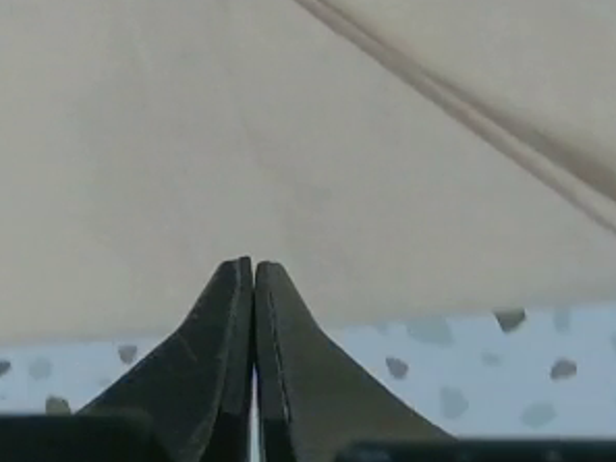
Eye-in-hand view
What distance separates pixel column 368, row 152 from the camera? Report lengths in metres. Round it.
0.32
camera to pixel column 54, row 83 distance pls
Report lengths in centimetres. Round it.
32
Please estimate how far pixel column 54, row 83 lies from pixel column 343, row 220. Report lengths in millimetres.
129
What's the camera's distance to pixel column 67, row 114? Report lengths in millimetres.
328
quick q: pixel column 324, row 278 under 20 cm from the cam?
No
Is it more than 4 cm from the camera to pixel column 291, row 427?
Yes
